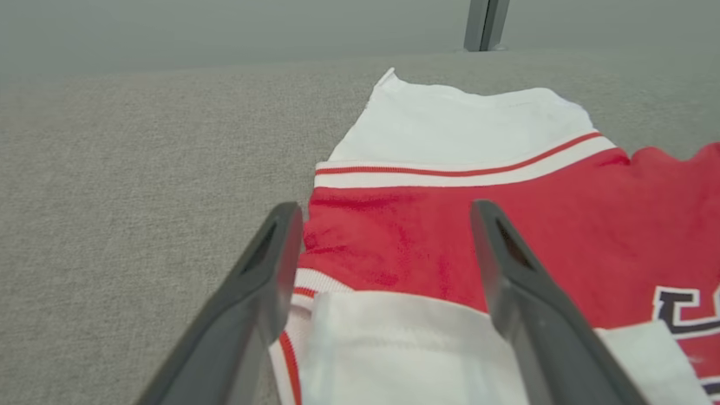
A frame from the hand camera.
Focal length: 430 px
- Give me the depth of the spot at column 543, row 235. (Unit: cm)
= 18.0
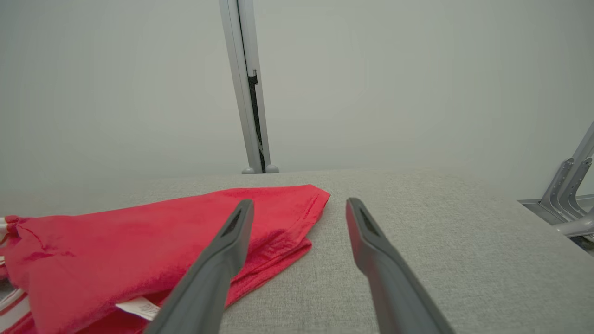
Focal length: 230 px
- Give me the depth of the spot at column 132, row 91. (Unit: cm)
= 56.3
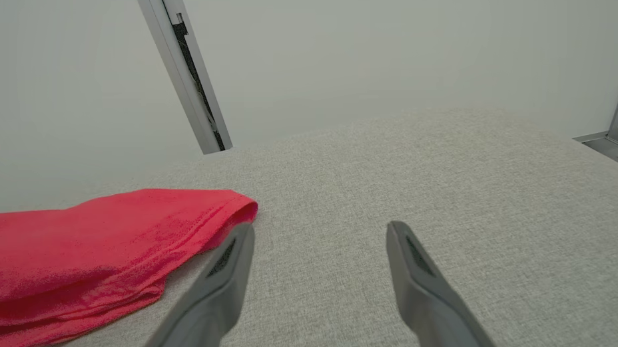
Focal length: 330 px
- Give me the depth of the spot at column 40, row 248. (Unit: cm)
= 19.4
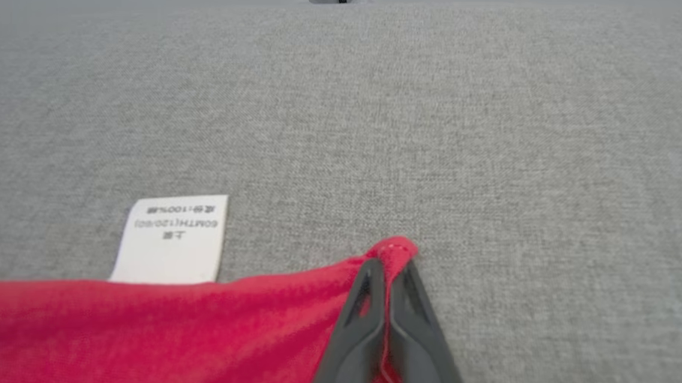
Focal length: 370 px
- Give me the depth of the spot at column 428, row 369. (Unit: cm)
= 6.2
